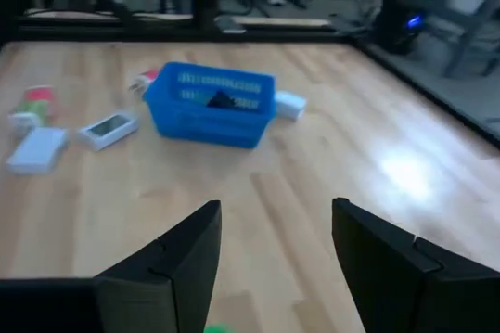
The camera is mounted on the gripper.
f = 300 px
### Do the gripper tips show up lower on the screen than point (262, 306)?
No.

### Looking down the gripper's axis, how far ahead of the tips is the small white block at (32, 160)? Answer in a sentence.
Depth-wise, along the approach, the small white block at (32, 160) lies in front of the fingers by 18.9 centimetres.

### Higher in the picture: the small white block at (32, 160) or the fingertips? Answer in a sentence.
In the picture, the small white block at (32, 160) appears higher than the fingertips.

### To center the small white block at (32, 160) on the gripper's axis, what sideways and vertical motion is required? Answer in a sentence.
The gripper should go 23.7 centimetres to the left and 4.8 centimetres down.

